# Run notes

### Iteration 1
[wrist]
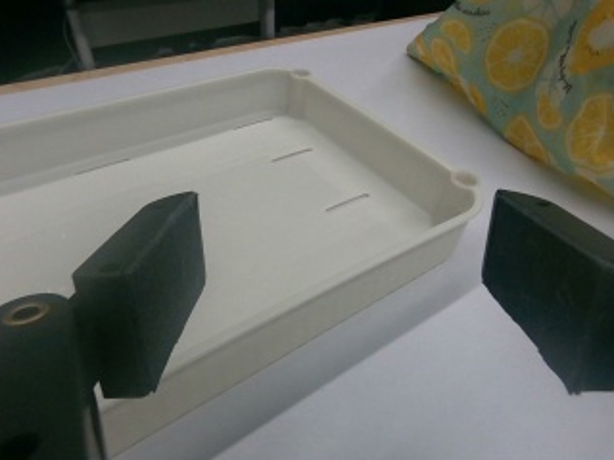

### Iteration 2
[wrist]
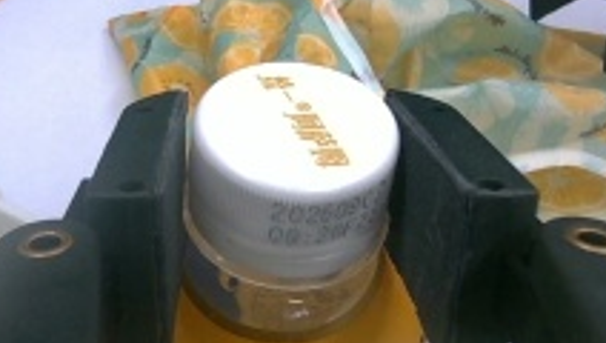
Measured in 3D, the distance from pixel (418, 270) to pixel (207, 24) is 26 cm.
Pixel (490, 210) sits 8 cm from the camera.
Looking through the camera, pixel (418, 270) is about 9 cm away.
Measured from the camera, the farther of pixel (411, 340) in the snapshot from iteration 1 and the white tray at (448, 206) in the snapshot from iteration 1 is the white tray at (448, 206) in the snapshot from iteration 1.
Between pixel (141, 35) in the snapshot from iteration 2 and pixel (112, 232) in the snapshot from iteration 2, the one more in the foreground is pixel (112, 232) in the snapshot from iteration 2.
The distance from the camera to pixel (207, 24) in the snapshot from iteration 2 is 32 cm.
